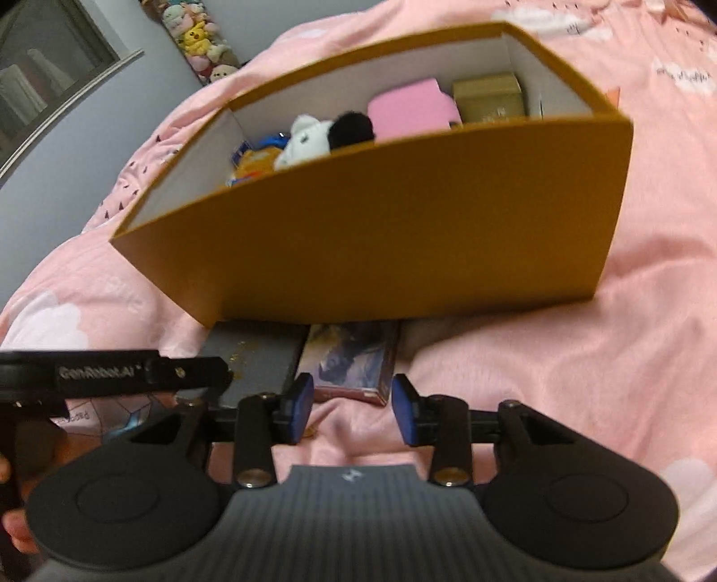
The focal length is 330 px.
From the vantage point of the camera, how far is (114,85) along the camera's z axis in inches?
43.97

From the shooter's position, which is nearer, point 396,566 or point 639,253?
point 396,566

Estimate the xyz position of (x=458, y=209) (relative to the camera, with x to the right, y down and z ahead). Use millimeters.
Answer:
(43, -38, 130)

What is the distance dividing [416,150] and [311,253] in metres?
0.079

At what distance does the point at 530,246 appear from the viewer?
14.0 cm

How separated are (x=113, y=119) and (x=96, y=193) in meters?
0.409

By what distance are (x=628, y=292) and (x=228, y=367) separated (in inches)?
9.49

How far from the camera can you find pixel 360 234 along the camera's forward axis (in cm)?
15.2

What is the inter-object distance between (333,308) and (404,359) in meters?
0.055

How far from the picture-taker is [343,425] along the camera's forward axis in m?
0.195

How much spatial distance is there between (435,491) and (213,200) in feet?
0.480

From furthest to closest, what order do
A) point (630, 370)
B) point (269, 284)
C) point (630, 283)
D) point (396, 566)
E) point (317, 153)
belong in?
point (317, 153) > point (269, 284) > point (630, 283) > point (630, 370) > point (396, 566)

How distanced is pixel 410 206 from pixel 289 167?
0.168ft

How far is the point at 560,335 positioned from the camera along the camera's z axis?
0.155 metres

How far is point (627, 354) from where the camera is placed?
0.394ft

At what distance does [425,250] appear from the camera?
0.156 meters

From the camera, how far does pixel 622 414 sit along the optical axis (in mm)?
112

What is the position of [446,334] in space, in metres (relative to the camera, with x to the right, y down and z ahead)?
(0.056, 0.019, 0.198)

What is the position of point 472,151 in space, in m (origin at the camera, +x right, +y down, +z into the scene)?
(0.042, -0.053, 0.105)

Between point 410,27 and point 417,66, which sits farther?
point 410,27

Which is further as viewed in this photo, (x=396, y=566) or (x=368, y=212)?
(x=368, y=212)

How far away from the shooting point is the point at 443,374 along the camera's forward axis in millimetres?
176

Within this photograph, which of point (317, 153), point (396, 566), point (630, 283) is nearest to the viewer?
point (396, 566)
